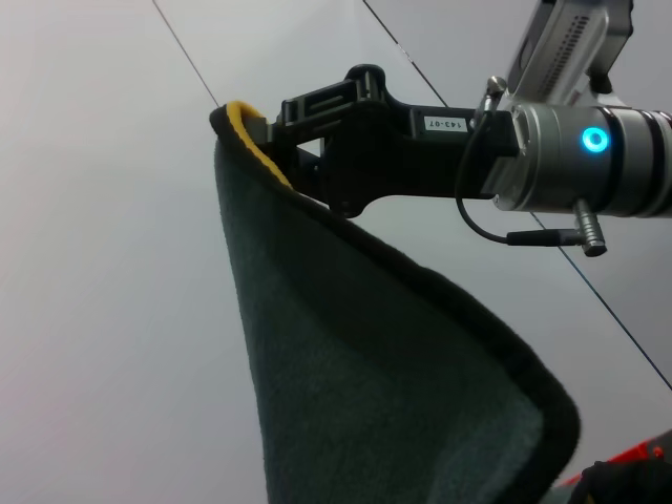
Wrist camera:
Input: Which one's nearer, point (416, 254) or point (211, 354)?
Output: point (211, 354)
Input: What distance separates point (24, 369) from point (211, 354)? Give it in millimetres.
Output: 156
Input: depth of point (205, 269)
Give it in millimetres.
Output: 608
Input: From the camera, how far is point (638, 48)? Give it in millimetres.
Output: 714
